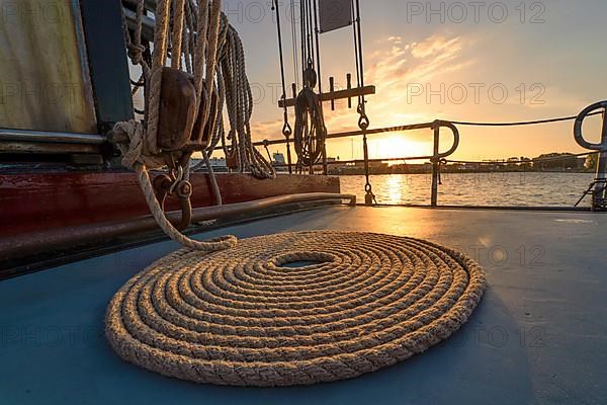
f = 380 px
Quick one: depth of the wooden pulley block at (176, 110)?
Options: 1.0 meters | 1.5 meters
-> 1.0 meters
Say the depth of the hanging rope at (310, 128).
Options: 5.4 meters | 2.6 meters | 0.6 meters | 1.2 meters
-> 2.6 meters
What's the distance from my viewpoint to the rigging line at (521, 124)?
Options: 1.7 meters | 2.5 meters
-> 2.5 meters
